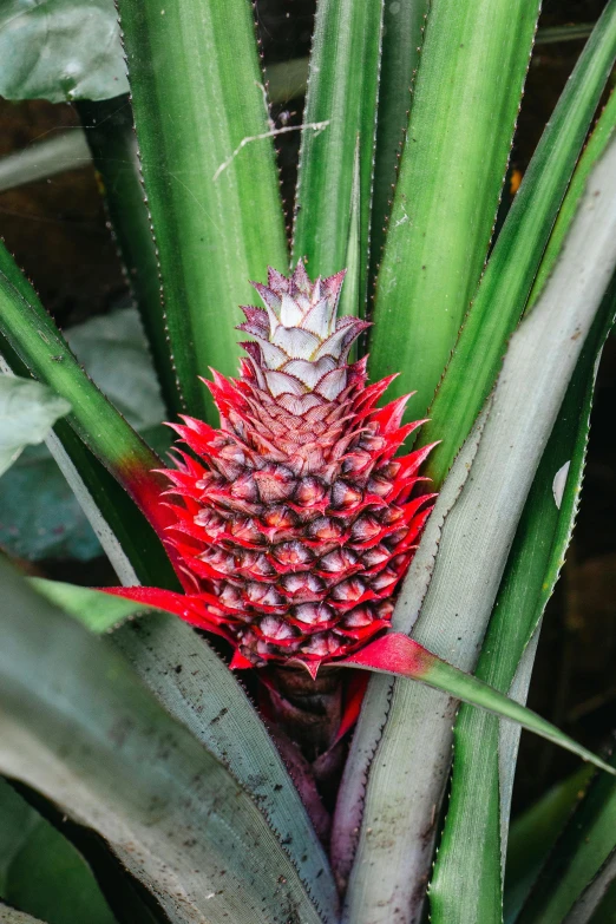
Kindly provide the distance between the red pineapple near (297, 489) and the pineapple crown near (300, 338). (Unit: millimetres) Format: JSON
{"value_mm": 58}
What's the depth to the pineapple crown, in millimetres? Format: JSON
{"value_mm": 415}
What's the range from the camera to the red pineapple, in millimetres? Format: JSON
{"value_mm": 417}
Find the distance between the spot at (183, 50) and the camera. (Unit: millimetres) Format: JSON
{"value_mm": 461}
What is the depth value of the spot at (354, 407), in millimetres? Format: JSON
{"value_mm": 436}
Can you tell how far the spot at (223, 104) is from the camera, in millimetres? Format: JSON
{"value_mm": 474}
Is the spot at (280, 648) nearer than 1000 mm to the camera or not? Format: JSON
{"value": true}
